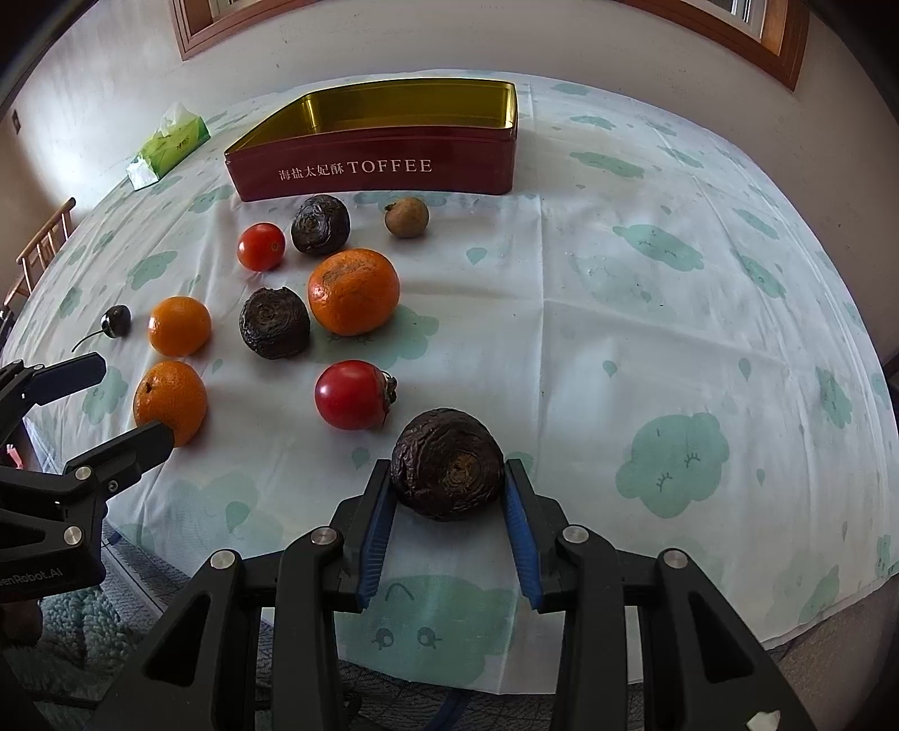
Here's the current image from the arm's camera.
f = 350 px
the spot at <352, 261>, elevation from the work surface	3.0 centimeters
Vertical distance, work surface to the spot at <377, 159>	2.5 centimeters
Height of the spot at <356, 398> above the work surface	2.0 centimeters
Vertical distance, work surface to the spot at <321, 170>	2.0 centimeters
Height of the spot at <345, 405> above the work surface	1.9 centimeters
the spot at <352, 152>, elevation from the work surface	3.2 centimeters
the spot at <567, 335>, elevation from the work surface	0.0 centimeters
